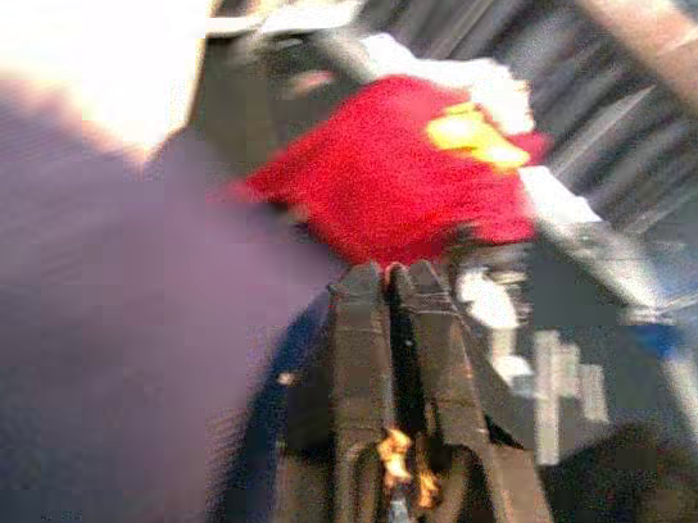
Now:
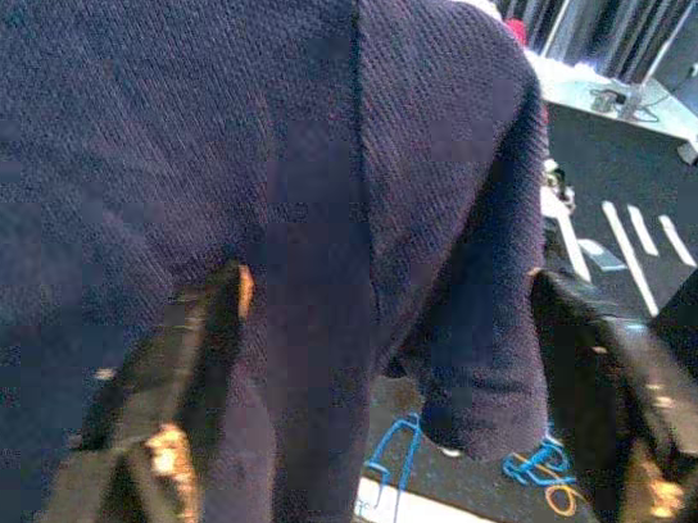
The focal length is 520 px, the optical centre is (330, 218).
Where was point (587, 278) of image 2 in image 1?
hidden
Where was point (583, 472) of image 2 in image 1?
on the gripper
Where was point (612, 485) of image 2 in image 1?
on the gripper
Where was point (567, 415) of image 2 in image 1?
on the gripper
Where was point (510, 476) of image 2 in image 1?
out of view
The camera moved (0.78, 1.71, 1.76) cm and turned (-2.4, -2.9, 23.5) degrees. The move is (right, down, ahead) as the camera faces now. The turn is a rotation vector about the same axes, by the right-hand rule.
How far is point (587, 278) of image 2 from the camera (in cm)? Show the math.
Match in image 1: hidden, so can't triangulate
Depth by eye ≈ 117.7 cm
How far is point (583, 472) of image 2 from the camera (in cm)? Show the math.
Match in image 1: it moves with the camera, so can't triangulate
Depth by eye ≈ 7.9 cm
